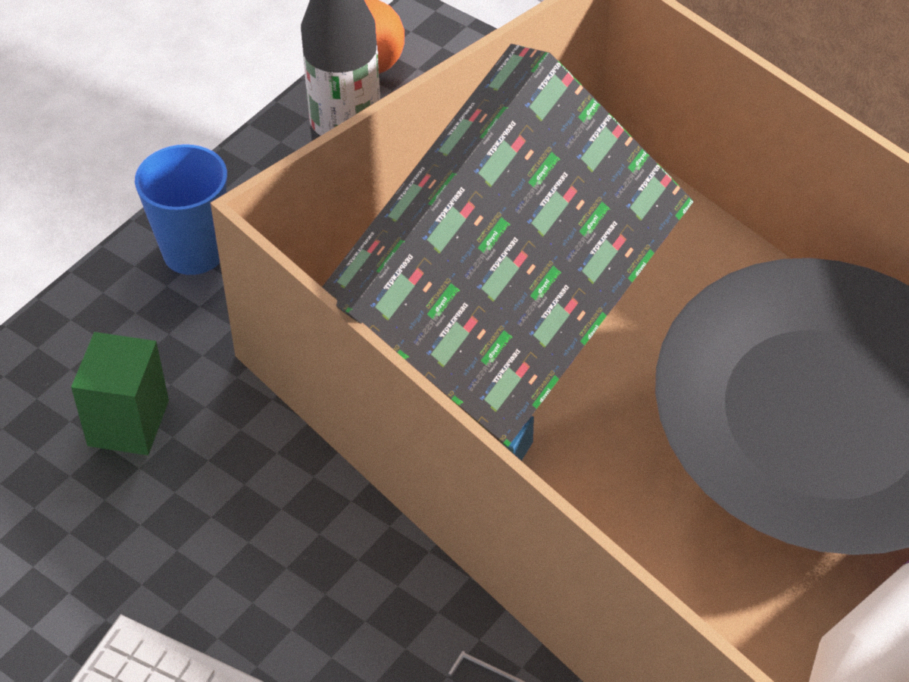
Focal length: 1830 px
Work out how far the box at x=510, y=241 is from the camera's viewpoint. Approximately 1.26 meters.
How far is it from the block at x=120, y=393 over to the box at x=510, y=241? Approximately 0.30 meters.
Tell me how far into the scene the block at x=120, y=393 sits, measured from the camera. Approximately 1.31 meters.
